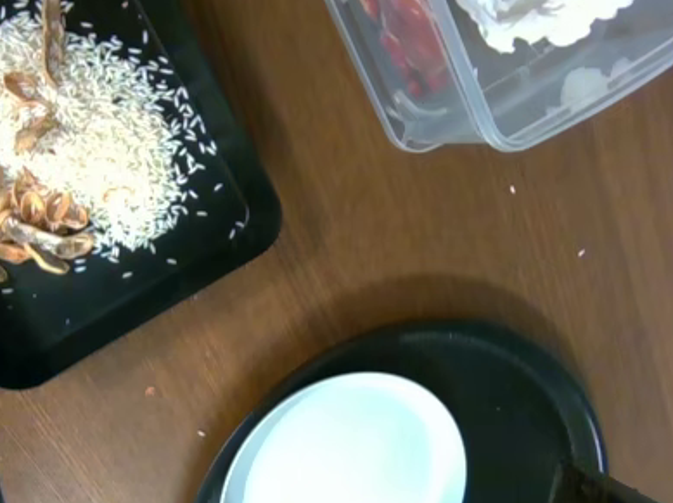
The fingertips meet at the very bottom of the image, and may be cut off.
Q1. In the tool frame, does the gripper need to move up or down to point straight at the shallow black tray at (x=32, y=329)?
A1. down

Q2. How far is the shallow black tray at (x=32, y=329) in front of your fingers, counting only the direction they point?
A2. 22 centimeters

